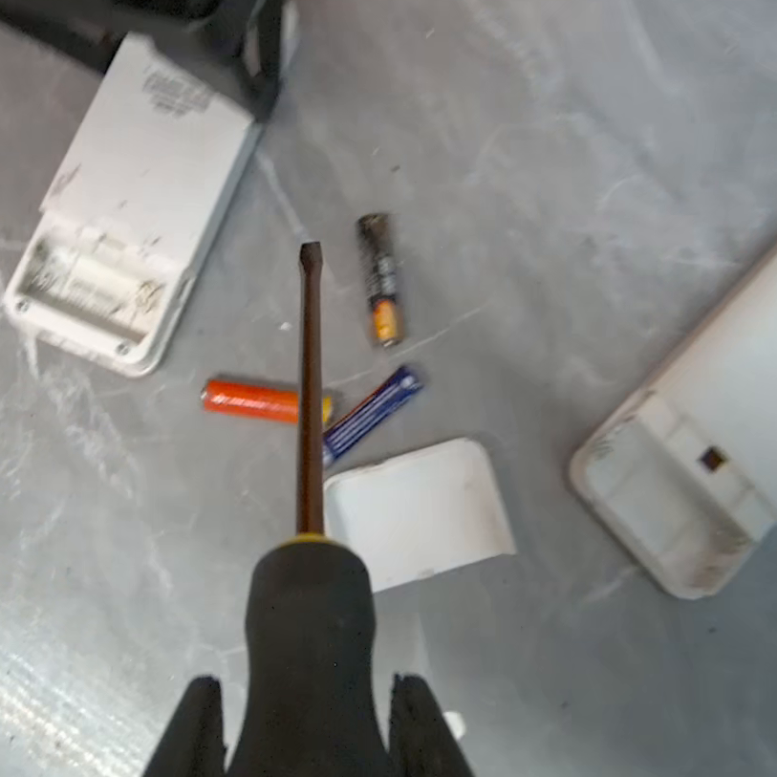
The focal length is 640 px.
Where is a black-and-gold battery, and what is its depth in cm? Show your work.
Location: (379, 279)
Edges: (372, 213), (390, 345)
Size in the image = √((390 − 372)² + (345 − 213)²) = 133 px
Actual size ≈ 4.5 cm
Depth = focal length × actual size ÷ size in the image = 640 × 4.5 ÷ 133 = 21.7 cm
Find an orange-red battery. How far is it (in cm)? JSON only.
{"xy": [255, 400], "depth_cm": 21.5}
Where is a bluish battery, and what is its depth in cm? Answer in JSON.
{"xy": [372, 411], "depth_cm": 21.6}
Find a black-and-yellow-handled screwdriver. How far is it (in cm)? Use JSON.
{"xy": [306, 642], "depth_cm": 8.5}
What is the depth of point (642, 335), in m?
0.224
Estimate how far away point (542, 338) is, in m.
0.224
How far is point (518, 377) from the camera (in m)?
0.221
